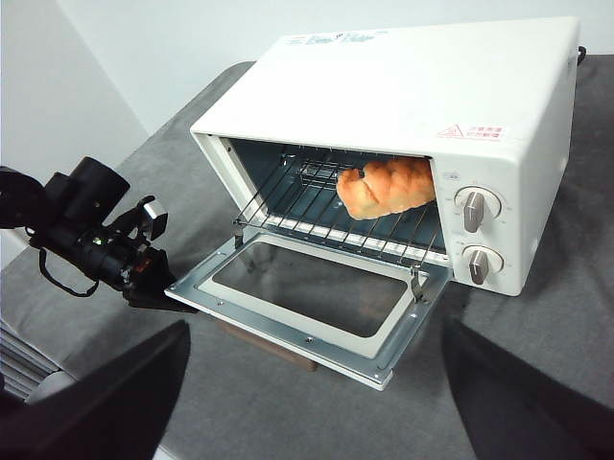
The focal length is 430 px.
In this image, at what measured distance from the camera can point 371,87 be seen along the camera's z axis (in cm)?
43.8

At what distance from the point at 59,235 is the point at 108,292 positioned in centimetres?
20.4

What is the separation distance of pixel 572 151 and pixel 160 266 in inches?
21.67

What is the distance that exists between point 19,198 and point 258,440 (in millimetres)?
347

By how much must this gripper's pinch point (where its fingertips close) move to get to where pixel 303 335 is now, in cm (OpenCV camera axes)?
(-1.1, 7.1, 28.2)

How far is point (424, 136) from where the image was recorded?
35.7cm

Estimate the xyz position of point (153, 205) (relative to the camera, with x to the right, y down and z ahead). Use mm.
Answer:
(-197, -28, 531)

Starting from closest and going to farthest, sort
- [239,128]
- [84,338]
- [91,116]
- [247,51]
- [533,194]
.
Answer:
[533,194], [239,128], [84,338], [247,51], [91,116]

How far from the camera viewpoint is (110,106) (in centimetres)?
149.1

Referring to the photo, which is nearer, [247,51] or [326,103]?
[326,103]

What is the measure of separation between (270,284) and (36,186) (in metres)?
0.28

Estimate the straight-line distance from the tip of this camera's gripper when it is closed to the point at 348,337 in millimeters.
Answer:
284

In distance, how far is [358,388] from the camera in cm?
44.4

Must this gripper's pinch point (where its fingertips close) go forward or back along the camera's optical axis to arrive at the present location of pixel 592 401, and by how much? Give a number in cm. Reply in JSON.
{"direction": "back", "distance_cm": 4.5}

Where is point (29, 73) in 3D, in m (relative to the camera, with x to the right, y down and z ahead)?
(-0.841, -0.459, 1.277)

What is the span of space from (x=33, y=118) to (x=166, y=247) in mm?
951

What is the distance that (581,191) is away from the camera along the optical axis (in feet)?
1.70

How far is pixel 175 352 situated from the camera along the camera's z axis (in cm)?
11.0

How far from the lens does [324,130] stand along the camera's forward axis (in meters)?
0.41

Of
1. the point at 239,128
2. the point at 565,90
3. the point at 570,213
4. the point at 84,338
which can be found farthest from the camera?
the point at 84,338

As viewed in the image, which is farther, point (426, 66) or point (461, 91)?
point (426, 66)

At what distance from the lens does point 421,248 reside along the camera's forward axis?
46.5 centimetres

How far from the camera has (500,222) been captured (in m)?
0.36

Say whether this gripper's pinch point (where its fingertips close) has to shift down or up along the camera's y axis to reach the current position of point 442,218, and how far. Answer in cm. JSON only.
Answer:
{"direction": "up", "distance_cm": 3.8}

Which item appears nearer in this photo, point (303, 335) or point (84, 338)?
point (303, 335)

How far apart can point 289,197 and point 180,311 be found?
0.22 m

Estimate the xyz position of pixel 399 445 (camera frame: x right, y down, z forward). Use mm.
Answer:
(77, 197, 396)
